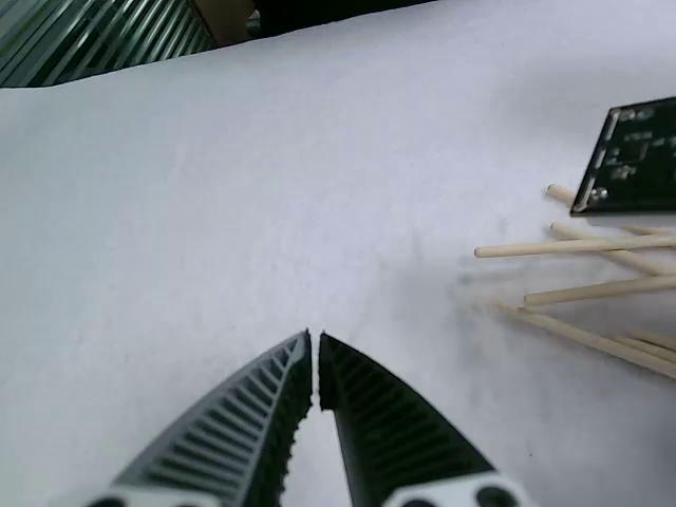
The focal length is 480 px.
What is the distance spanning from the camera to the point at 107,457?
223mm

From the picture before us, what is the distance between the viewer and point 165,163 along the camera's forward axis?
0.346 m

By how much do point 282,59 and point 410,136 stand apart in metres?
0.154

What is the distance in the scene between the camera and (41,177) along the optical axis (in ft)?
1.238

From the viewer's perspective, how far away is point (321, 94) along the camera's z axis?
0.343m

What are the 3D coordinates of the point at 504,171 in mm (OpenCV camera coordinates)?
(94, -41, 256)

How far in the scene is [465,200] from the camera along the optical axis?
25.2cm

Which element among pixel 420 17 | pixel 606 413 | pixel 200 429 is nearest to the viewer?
pixel 200 429

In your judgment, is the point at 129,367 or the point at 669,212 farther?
the point at 129,367

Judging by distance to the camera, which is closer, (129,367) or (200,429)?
(200,429)

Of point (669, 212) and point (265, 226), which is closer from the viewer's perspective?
point (669, 212)

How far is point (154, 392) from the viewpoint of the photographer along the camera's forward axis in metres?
0.236

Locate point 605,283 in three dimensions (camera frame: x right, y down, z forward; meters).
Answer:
(0.119, 0.015, 0.205)

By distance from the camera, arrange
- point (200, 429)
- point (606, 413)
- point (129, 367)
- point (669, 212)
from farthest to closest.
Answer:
point (129, 367) > point (606, 413) > point (669, 212) > point (200, 429)

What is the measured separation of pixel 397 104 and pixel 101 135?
0.242 metres

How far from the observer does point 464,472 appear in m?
0.082

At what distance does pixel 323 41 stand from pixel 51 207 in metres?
0.242

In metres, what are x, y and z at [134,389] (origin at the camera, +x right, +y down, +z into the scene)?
(-0.096, 0.070, 0.239)

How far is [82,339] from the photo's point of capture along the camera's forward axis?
0.873 ft

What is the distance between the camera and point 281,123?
33.6 cm

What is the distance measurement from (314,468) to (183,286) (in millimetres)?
126

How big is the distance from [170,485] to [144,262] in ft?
0.750

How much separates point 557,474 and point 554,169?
147mm
